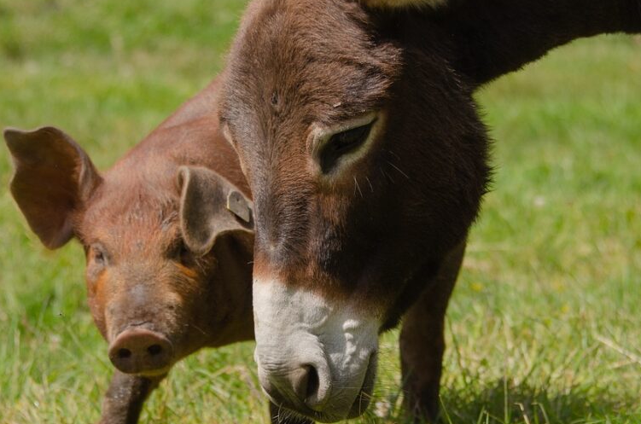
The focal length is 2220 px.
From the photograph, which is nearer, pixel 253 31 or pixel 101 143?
pixel 253 31

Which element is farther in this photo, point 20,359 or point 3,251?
point 3,251

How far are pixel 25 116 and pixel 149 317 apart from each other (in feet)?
35.3

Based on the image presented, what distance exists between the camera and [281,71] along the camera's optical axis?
16.9ft

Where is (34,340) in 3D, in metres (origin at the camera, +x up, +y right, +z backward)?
(-0.50, -1.11, -8.66)

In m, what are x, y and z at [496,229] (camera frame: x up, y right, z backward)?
(-0.09, 0.93, -11.67)

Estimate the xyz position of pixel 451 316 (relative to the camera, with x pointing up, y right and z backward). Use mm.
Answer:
(-435, 550, -9257)

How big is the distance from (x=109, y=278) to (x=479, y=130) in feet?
3.58

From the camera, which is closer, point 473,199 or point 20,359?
point 473,199

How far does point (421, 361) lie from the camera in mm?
7183

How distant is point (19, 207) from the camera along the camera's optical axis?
675cm

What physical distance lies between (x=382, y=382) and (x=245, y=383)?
58 cm

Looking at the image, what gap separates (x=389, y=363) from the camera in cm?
769

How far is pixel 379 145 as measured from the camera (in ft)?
17.2

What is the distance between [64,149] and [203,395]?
1427 millimetres

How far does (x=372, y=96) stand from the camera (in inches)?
203

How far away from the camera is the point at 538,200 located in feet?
40.6

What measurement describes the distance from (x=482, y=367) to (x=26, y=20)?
15438 mm

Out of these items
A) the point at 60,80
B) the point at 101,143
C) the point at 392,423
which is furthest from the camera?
the point at 60,80

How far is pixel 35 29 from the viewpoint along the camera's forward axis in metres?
22.5

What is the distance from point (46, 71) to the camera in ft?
66.2

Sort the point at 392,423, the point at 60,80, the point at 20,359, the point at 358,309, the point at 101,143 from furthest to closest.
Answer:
1. the point at 60,80
2. the point at 101,143
3. the point at 20,359
4. the point at 392,423
5. the point at 358,309

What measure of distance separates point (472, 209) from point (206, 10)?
18.5m
